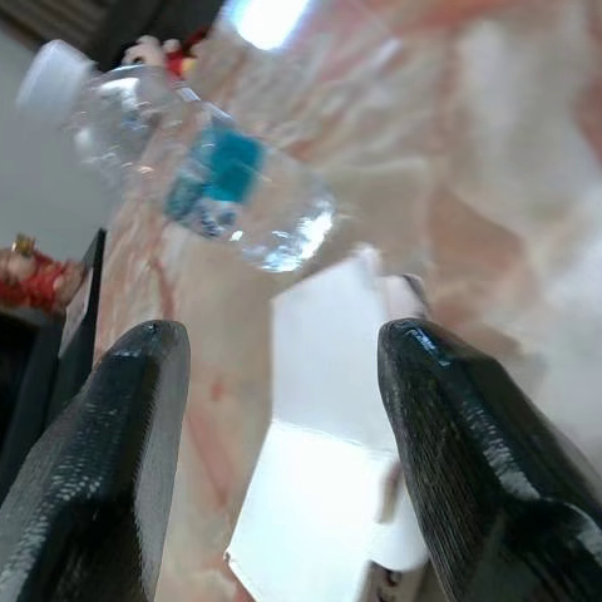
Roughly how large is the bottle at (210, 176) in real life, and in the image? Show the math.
Actual size ~ 14.0 cm
Opposite edges: (35, 59), (317, 247)
Size in pixels = sqrt((317 - 35)**2 + (247 - 59)**2) = 339 px
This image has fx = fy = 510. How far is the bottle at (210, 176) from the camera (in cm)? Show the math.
Distance = focal length * actual size / size in pixels = 510 * 14.0 / 339 = 21.1 cm
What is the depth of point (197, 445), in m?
0.265
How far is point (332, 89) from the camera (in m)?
0.305
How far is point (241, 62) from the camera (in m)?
0.522
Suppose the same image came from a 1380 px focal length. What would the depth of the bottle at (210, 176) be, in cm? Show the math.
Distance = focal length * actual size / size in pixels = 1380 * 14.0 / 339 = 57.0 cm
